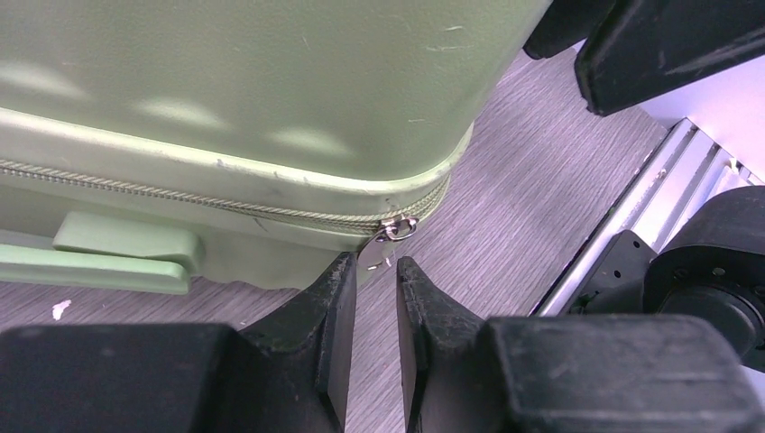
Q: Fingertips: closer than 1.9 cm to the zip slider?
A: no
